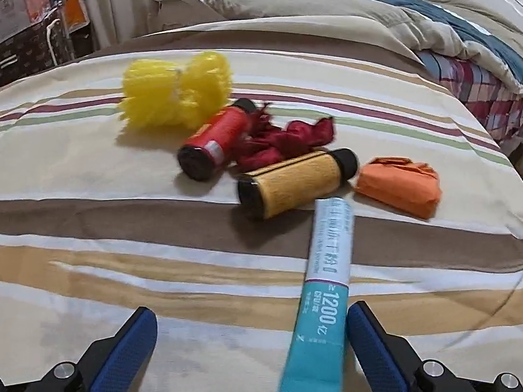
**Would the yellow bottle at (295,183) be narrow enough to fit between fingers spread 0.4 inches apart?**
Nope.

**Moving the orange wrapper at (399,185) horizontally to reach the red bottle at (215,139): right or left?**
left

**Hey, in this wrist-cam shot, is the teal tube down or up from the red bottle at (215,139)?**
down

